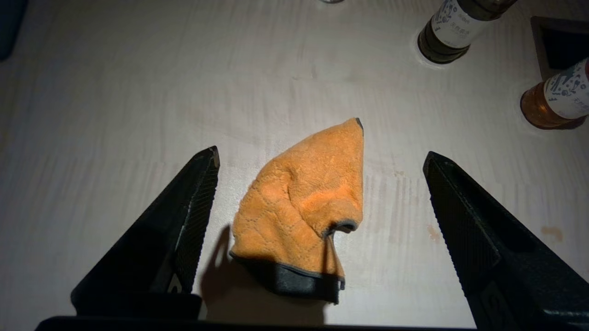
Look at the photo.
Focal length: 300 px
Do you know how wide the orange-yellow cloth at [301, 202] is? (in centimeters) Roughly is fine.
12 centimeters
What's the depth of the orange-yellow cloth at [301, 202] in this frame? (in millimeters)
313 millimeters
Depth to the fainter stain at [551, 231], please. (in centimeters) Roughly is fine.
39 centimeters
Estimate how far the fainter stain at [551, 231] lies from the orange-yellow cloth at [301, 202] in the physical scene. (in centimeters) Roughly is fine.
35 centimeters
